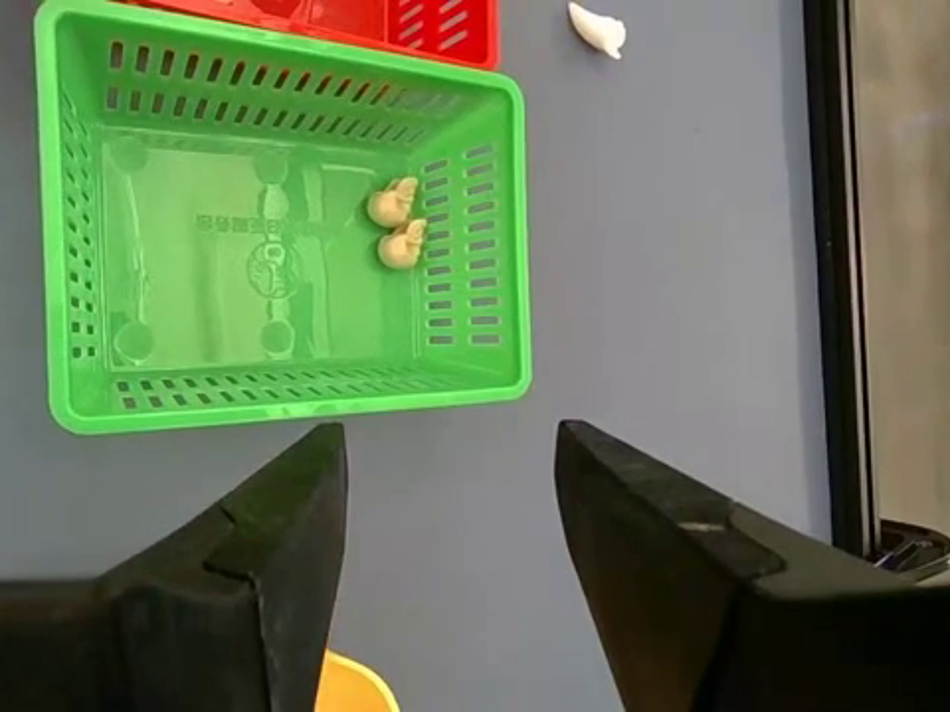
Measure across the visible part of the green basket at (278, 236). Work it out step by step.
Physical size ≈ 15.1 cm
Edge pixels: (44, 218), (522, 201)
Size in pixels = √((522 - 44)² + (218 - 201)²) = 478 px
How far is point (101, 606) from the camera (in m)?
0.035
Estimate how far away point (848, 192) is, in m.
0.387
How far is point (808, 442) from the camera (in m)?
0.392
